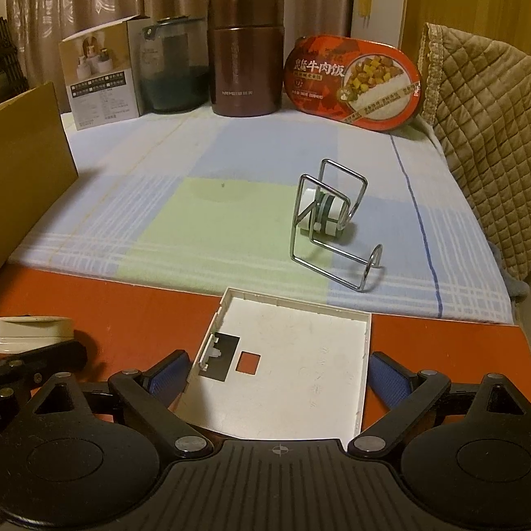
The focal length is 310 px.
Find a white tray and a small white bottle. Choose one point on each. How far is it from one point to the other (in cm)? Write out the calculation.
White tray: pixel (292, 360), depth ~ 15.8 cm
Small white bottle: pixel (323, 213), depth ~ 20.6 cm
Difference across the image ~ 9.1 cm
Depth difference = 20.6 - 15.8 = 4.8 cm
Distance = sqrt(difference across the image**2 + depth difference**2) = sqrt(9.1**2 + 4.8**2) = 10.3 cm
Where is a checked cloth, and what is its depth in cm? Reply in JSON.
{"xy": [157, 196], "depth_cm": 26.2}
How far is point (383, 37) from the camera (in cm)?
46.2
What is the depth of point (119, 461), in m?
0.047
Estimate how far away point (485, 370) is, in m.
0.153
